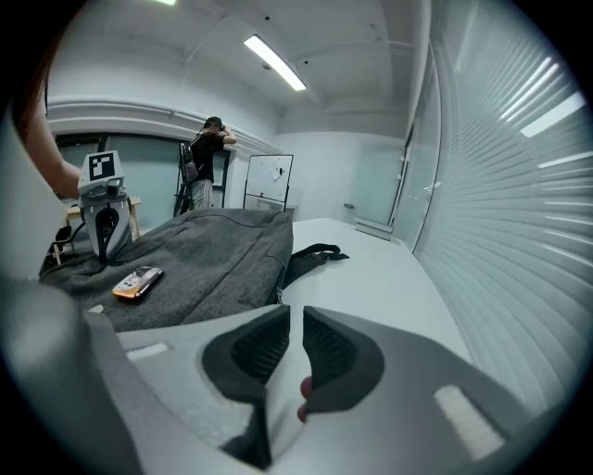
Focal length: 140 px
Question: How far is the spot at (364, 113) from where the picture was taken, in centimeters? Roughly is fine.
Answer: It's about 220 centimeters away.

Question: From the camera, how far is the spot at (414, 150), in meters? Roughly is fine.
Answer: Close to 1.12 meters.

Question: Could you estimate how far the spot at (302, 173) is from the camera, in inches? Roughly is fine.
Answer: 125 inches or so.

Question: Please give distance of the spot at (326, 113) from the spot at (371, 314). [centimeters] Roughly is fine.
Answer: They're about 387 centimeters apart.

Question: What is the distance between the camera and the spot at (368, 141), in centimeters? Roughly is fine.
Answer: Maybe 230 centimeters.

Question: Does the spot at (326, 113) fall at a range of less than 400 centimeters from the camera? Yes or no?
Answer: yes

